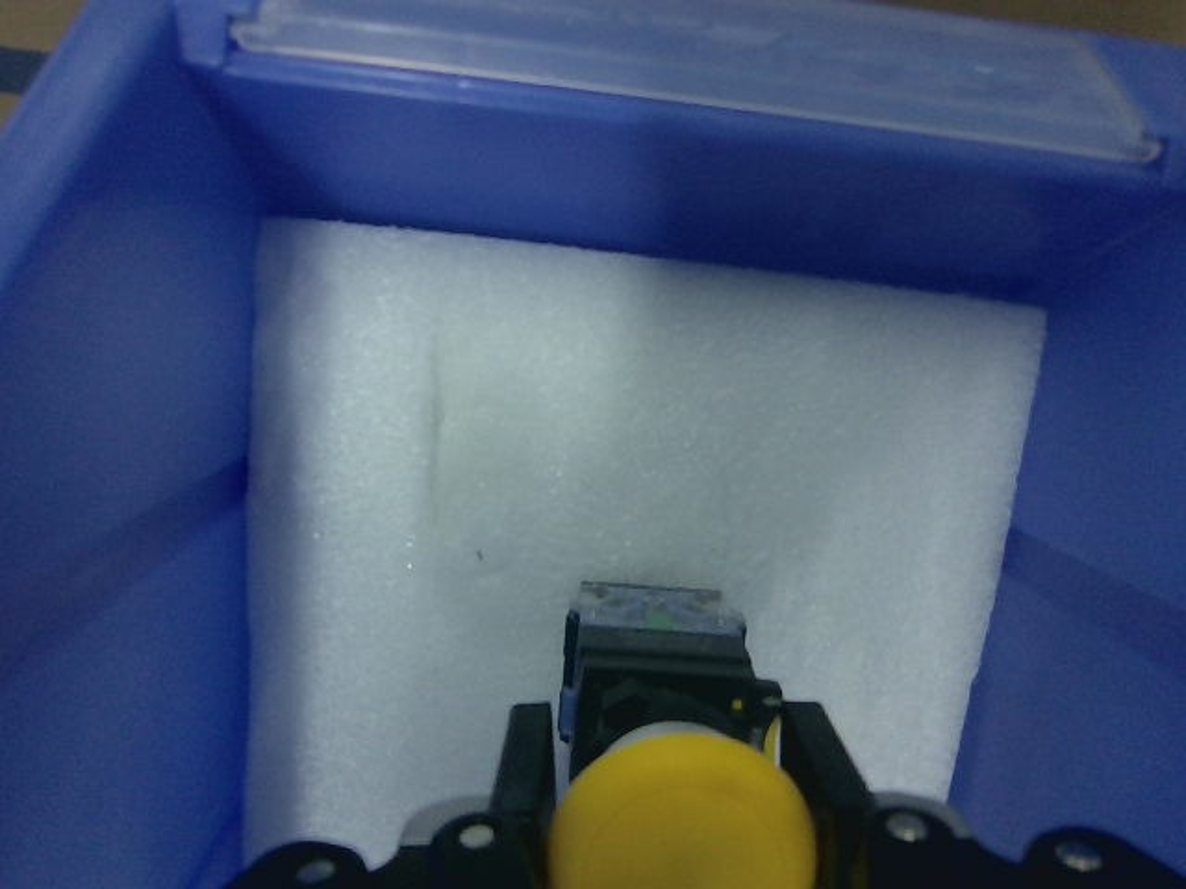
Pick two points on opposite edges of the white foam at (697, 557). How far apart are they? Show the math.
True span ≈ 18.8 cm
Endpoints: (251, 537), (999, 571)
Apparent span = √((999 − 251)² + (571 − 537)²) = 749 px
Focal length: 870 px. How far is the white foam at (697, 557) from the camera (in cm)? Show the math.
Depth = focal length × true span ÷ apparent span = 870 × 18.8 ÷ 749 = 21.8 cm
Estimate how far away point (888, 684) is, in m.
0.227
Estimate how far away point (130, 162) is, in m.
0.143
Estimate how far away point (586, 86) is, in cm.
15.6
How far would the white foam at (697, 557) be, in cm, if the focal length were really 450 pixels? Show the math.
Depth = focal length × true span ÷ apparent span = 450 × 18.8 ÷ 749 = 11.3 cm
